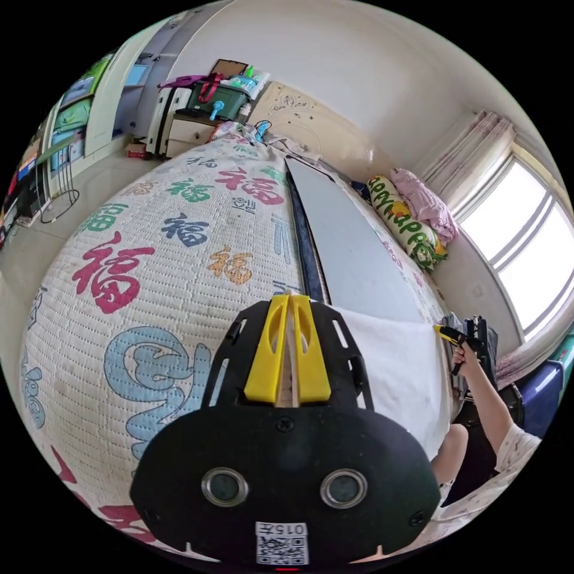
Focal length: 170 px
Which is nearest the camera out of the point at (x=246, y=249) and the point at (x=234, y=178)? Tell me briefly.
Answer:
The point at (x=246, y=249) is in front.
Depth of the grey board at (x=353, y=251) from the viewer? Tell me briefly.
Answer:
Roughly 24.3 inches from the viewpoint.
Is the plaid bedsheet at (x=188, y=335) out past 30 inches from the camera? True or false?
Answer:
I don't see the plaid bedsheet anywhere in the frame.
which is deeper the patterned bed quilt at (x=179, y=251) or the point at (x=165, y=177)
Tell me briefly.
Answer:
The point at (x=165, y=177) is further away.
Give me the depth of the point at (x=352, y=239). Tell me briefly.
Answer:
It's roughly 27.2 inches from the lens.
